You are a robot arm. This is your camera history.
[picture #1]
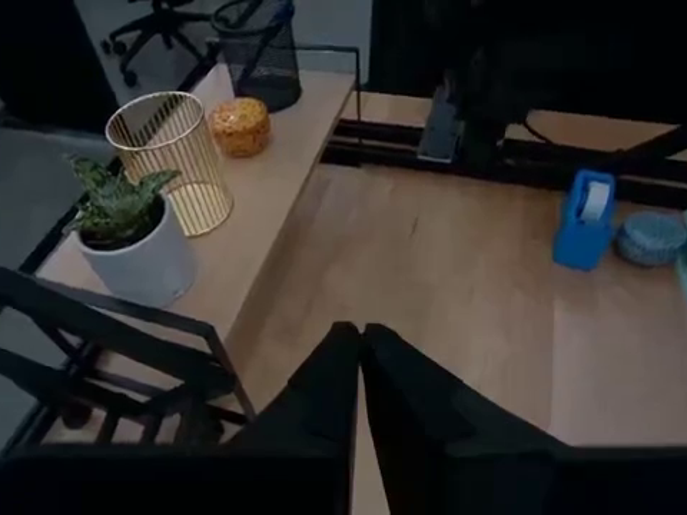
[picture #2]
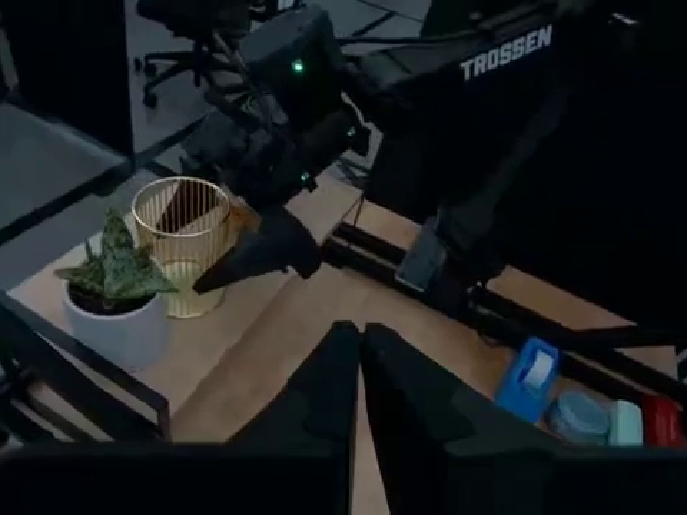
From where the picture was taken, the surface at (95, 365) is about 33.6 centimeters away.
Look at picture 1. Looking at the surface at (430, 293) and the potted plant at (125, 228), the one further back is the surface at (430, 293).
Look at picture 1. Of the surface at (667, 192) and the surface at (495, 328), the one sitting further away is the surface at (667, 192).
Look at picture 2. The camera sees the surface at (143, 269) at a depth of 33.5 centimeters.
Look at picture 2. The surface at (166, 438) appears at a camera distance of 34.4 centimeters.
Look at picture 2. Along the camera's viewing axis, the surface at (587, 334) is 64.2 centimeters out.
